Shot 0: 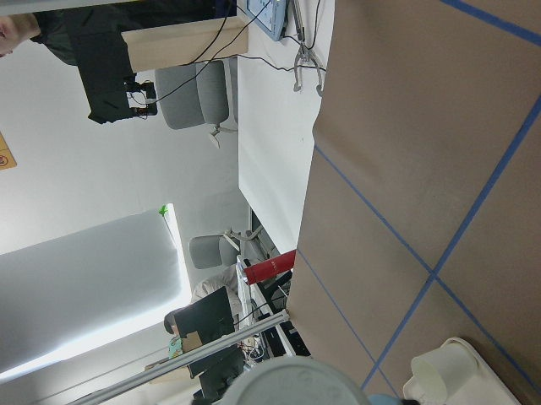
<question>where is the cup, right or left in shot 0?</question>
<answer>right</answer>
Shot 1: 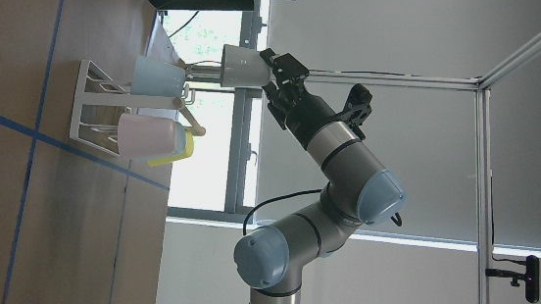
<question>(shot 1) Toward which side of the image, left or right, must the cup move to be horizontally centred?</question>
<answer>right</answer>
